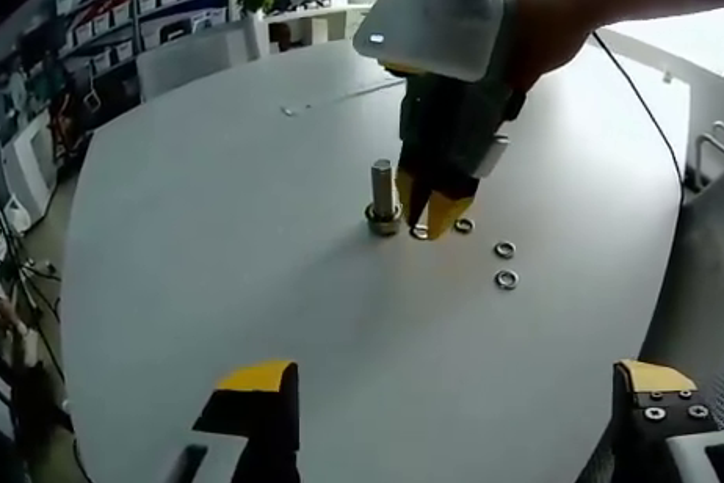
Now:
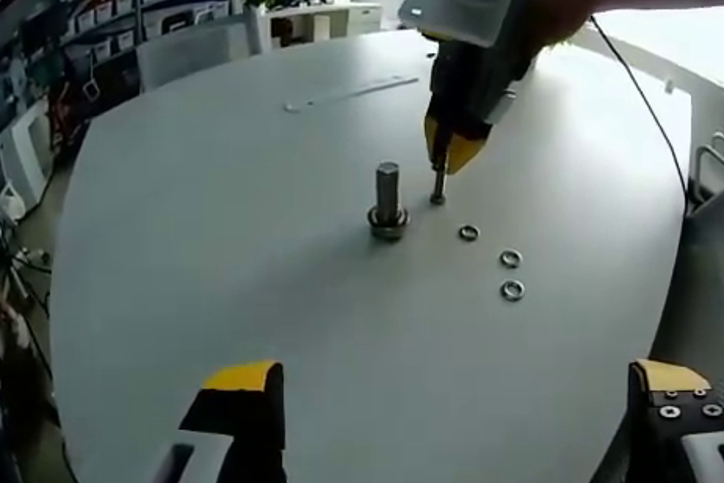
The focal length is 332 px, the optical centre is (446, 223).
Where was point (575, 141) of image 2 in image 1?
[571, 134]
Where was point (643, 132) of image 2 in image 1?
[640, 123]
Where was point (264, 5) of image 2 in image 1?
[261, 10]
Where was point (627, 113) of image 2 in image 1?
[624, 105]
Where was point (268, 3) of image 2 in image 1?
[265, 9]
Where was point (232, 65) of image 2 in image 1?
[231, 71]
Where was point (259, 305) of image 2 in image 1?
[262, 301]
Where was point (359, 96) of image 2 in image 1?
[357, 97]
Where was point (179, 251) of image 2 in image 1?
[185, 254]
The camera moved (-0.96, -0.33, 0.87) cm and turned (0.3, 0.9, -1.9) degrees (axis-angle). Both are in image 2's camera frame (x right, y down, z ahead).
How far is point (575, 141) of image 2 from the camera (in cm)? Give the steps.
Same point in image 1: (571, 134)
Lens distortion: too large to triangulate
Estimated depth ~ 52.3 cm
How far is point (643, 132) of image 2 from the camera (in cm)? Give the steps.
Same point in image 1: (640, 123)
Lens distortion: too large to triangulate
Estimated depth ~ 65.5 cm
